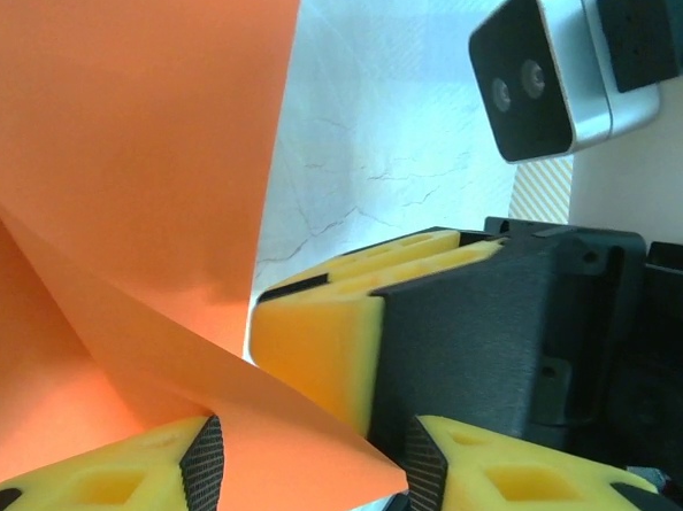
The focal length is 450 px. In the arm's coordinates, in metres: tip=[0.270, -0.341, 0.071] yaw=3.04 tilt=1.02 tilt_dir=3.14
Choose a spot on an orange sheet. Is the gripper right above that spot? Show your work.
Orange sheet: at (112, 121)
Going straight down, the gripper lands at: (283, 427)
Gap right in the image ~ 0.002 m
Gap up in the image ~ 0.061 m
Image right, in the arm's axes = (cos(yaw), sin(yaw)) = (cos(3.04), sin(3.04)) = (-0.995, 0.101)
Image up, in the arm's axes = (-sin(yaw), cos(yaw)) = (-0.101, -0.995)
Move = gap right * image right + gap up * image up = 0.002 * (-0.995, 0.101) + 0.061 * (-0.101, -0.995) = (-0.008, -0.060) m
Goal = tip + move = (0.270, -0.341) + (-0.008, -0.060) = (0.262, -0.401) m
Length of the move = sqrt((-0.008)**2 + (-0.060)**2) = 0.061 m
Lined up (within 0.02 m)? 0.061 >= 0.02, so no
